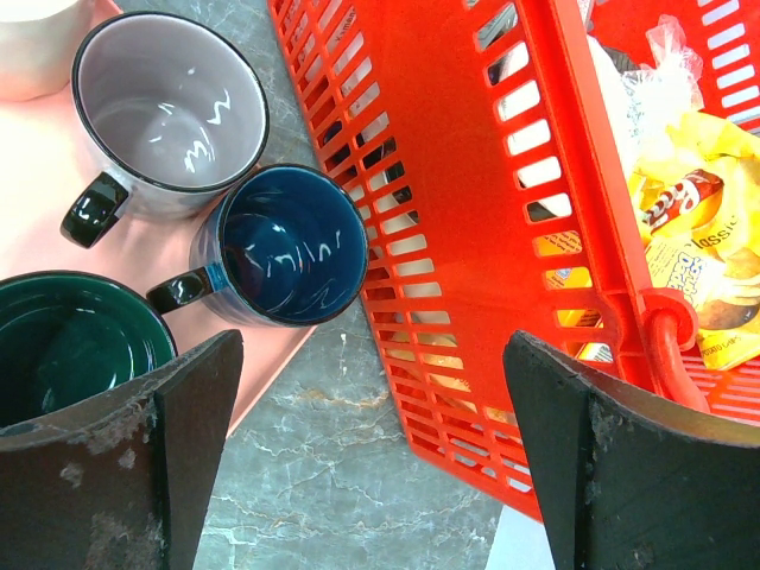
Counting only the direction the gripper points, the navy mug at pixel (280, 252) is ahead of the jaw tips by 14.6 cm.
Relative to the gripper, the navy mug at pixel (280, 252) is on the left.
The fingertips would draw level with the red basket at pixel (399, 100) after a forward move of 15.8 cm.
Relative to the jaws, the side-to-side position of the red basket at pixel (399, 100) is 1.6 cm right.
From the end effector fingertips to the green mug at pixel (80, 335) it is 19.0 cm.
